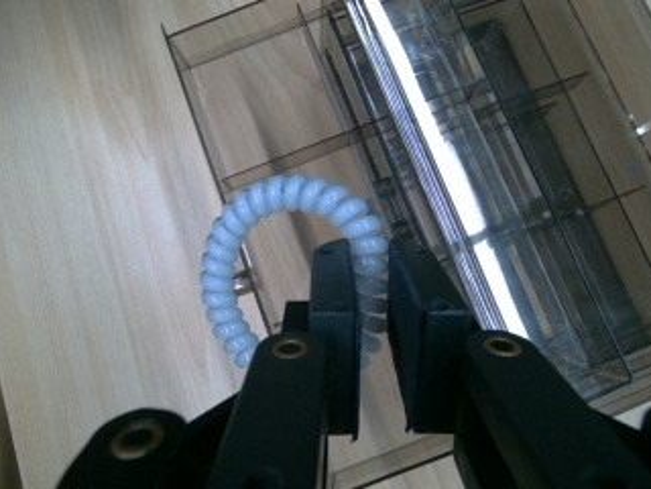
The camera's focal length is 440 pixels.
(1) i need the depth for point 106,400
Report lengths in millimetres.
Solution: Approx. 271 millimetres.
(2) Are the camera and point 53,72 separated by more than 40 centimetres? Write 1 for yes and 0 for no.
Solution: 0
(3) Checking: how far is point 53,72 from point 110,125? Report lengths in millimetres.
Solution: Approx. 59 millimetres.
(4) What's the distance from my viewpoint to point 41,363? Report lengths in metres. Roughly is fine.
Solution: Approx. 0.27 metres.
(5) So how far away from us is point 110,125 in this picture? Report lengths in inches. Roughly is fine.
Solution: Approx. 12 inches.
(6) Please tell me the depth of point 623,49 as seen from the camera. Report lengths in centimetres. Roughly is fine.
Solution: Approx. 23 centimetres.
